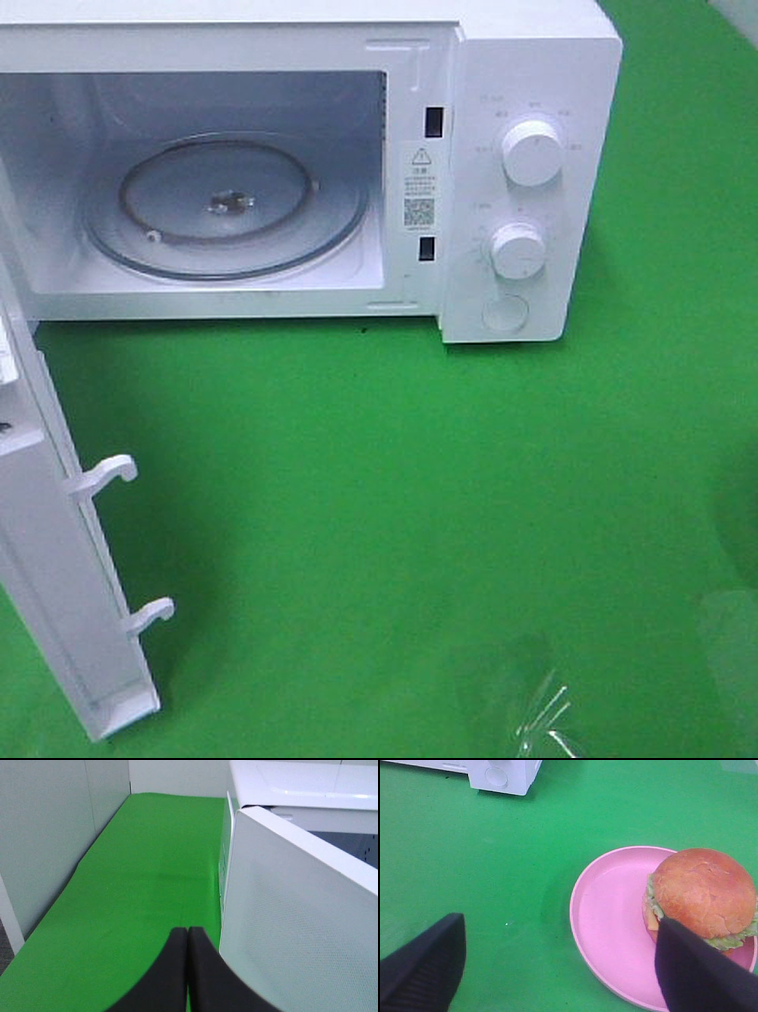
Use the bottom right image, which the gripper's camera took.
Q1. Give the along-axis distance from the fingertip plane to the pink plate at (618, 925).
1) 15.1 centimetres 2) 33.7 centimetres 3) 22.5 centimetres 4) 10.1 centimetres
A1. 3

Q2. The burger at (703, 898) — how far ahead of the fingertips along the approach axis?
1) 1.9 centimetres 2) 15.4 centimetres 3) 3.8 centimetres 4) 7.7 centimetres
A2. 2

Q3. Relative to the hand, does the pink plate at (618, 925) fall on the left or right?
1) right 2) left
A3. 1

